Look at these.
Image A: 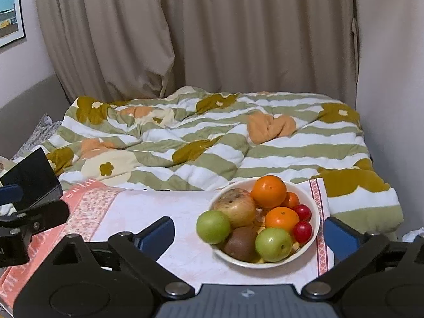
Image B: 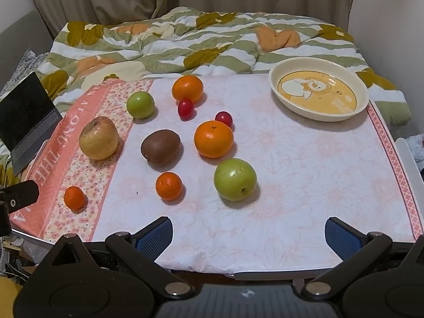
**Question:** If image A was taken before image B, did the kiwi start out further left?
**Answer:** no

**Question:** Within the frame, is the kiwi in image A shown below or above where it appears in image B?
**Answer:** below

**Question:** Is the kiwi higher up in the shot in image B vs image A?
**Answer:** yes

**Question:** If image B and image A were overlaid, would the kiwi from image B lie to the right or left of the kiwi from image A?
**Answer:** left

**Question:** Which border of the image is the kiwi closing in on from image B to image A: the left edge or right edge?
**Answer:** right edge

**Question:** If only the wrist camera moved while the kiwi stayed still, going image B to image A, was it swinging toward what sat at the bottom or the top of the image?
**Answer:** the top

